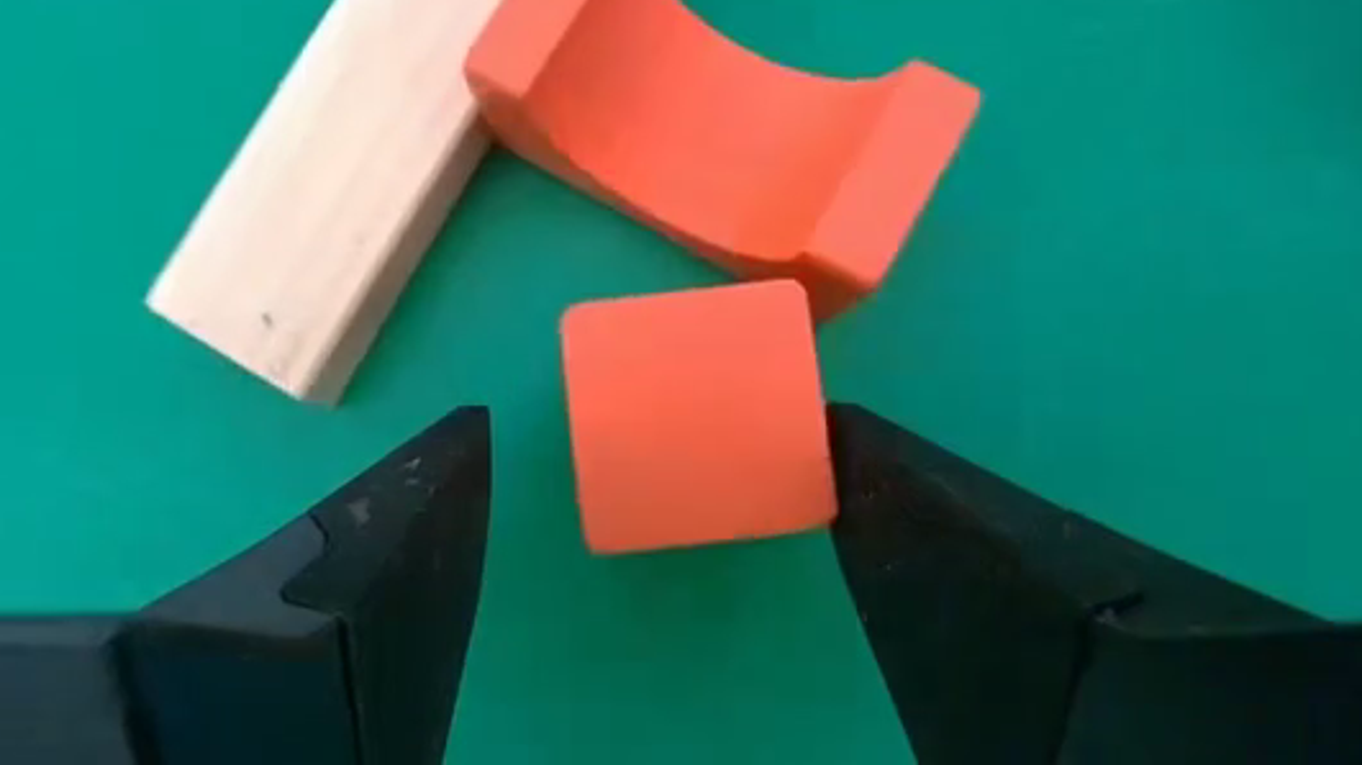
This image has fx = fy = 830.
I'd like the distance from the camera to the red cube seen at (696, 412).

Somewhere near 9.7 cm.

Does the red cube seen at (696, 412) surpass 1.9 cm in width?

yes

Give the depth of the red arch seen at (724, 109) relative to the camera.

Roughly 12.3 cm.

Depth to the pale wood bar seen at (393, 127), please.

Close to 12.9 cm.

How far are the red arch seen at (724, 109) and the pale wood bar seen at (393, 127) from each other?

5.1 cm or so.

